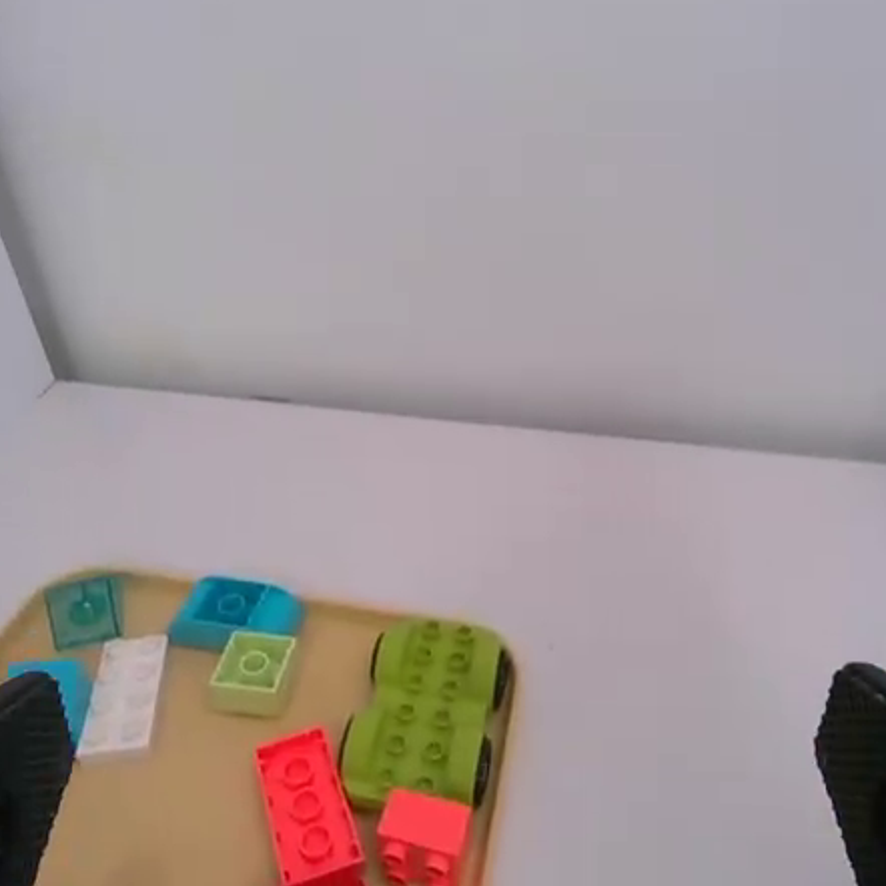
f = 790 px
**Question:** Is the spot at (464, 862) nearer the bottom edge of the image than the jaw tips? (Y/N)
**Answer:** Y.

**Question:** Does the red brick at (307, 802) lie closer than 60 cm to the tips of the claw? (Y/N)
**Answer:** Y

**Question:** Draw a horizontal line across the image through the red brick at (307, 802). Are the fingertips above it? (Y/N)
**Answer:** Y.

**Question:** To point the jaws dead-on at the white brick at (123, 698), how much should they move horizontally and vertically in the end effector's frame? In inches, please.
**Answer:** The gripper should go 6.0 in left and 8.0 in down.

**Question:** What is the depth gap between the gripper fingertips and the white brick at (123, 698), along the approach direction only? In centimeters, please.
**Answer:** Around 20.4 cm to go.

